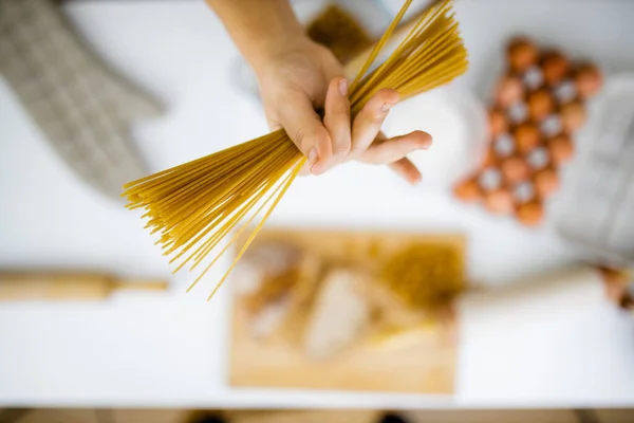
Compared to 15 centimetres, is the wooden cutting board wider? yes
